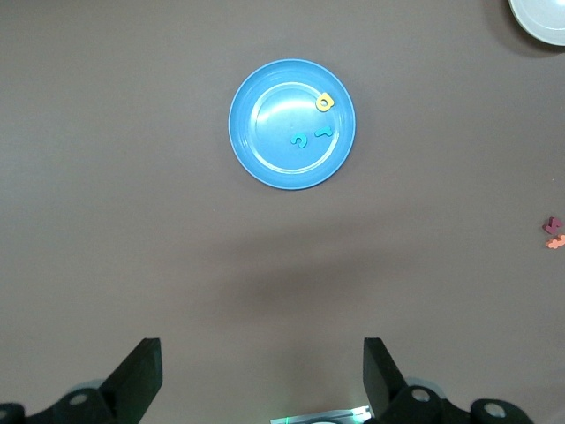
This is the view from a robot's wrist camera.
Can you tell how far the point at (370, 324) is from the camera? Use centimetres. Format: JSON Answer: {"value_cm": 61.8}
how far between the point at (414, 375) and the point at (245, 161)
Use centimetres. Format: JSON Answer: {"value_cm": 50.1}
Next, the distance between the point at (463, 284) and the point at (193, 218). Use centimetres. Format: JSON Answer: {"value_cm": 48.5}
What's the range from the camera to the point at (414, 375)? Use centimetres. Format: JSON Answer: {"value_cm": 63.7}
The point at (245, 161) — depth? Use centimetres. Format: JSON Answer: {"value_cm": 54.9}
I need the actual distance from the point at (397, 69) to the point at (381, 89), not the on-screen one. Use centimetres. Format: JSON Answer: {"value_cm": 3.9}
